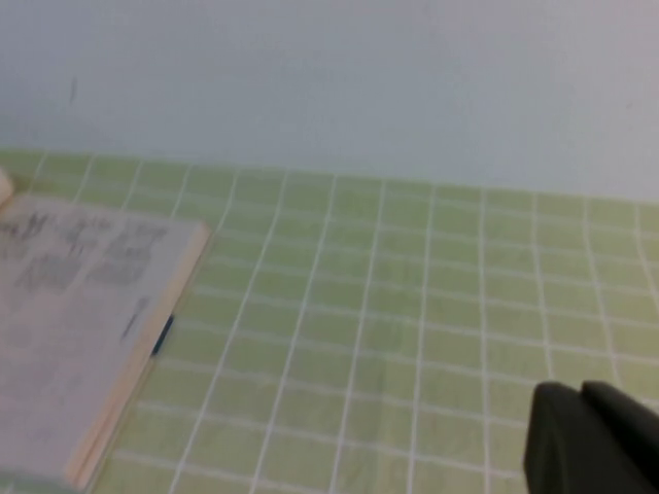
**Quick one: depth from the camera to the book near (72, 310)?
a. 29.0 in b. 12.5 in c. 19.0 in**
c

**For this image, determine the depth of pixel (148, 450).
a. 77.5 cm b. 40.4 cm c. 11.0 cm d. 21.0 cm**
b

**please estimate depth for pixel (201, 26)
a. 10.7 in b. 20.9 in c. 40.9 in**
b

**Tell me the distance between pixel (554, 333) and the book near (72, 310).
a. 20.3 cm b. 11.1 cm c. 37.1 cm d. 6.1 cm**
c

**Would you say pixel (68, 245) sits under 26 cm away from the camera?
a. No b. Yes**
a

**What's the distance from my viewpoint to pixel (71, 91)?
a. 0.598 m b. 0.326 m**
a

